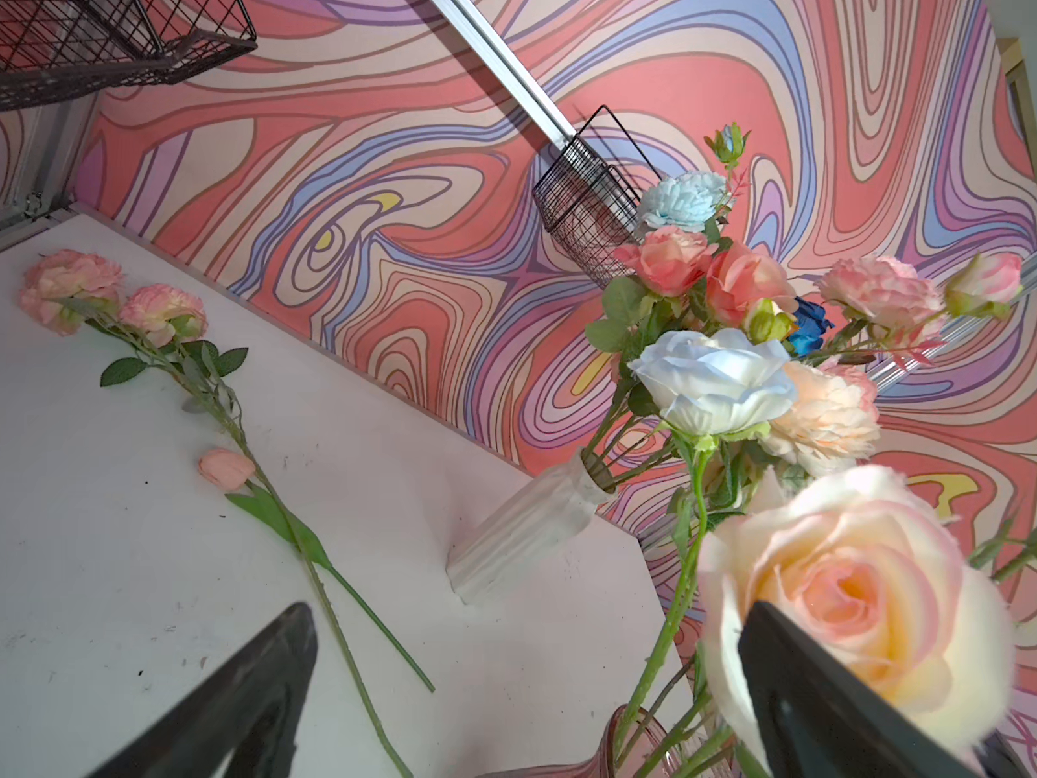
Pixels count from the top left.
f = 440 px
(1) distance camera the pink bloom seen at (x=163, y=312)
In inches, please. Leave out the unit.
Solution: 17.9
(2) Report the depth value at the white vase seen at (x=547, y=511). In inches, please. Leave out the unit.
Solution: 19.7
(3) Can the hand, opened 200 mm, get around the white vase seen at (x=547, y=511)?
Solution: Yes
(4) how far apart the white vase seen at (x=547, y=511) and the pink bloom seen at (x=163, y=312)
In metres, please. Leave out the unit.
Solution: 0.456
